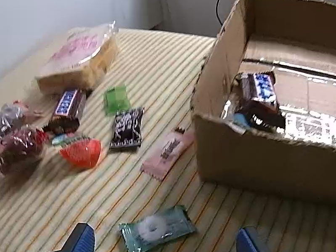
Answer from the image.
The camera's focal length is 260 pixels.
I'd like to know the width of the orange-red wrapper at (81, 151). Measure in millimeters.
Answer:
32 mm
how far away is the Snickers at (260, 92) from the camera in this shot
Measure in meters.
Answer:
0.193 m
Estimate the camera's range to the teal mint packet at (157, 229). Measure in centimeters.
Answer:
16.3 cm
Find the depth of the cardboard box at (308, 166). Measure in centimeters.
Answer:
12.5 cm
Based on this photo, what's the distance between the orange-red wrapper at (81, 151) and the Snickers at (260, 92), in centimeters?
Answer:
15.3 cm
